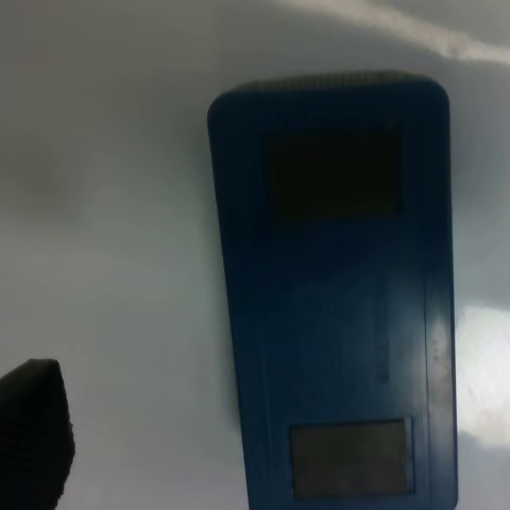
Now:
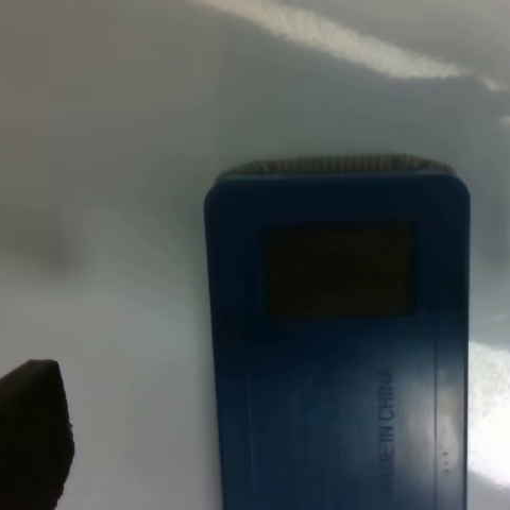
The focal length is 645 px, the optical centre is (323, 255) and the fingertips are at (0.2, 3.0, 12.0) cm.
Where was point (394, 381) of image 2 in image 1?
[387, 281]
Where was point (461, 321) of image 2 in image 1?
[445, 228]
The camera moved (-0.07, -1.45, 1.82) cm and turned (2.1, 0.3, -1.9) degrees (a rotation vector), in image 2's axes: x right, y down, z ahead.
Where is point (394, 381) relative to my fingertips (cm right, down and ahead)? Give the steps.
Match in image 1: (387, 281)
Lens distortion: small
Without the rotation = (387, 281) rotated by (-2.1, -0.3, 1.9) degrees = (382, 307)
Disparity in y = 307 − 381 = -74 px
Pixels from centre = 307 − 255 = 52 px
Depth = (focal length × move down − pixels from centre × move ahead) ÷ disparity = (645 × (-1.45) − 52 × 1.82) ÷ (-74) = (-935.25 − 94.64) ÷ (-74) = -1029.89 ÷ (-74) = 13.9 cm
Right of the camera = (x − centre x) × depth ÷ focal length = (394 − 323) × 13.9 ÷ 645 = 1.5 cm
Down from the camera = (y − centre y) × depth ÷ focal length = (381 − 255) × 13.9 ÷ 645 = 2.7 cm
Offset = (right, down, depth) − fingertips = (1.5, 2.7, 13.9) − (0.2, 3.0, 12.0) = (1.3, -0.3, 1.9) cm
Is that point where the fingertips would close? no
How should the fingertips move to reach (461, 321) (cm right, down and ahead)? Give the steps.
Match in image 1: (445, 228)
Lens distortion: small
Without the rotation = (445, 228) rotated by (-2.1, -0.3, 1.9) degrees = (442, 256)
Disparity in y = 256 − 321 = -65 px
Pixels from centre = 256 − 255 = 1 px
Depth = (focal length × move down − pixels from centre × move ahead) ÷ disparity = (645 × (-1.45) − 1 × 1.82) ÷ (-65) = (-935.25 − 1.82) ÷ (-65) = -937.07 ÷ (-65) = 14.4 cm
Right of the camera = (x − centre x) × depth ÷ focal length = (461 − 323) × 14.4 ÷ 645 = 3.1 cm
Down from the camera = (y − centre y) × depth ÷ focal length = (321 − 255) × 14.4 ÷ 645 = 1.5 cm
Offset = (right, down, depth) − fingertips = (3.1, 1.5, 14.4) − (0.2, 3.0, 12.0) = (2.9, -1.5, 2.4) cm
Is that point where the fingertips would close? no
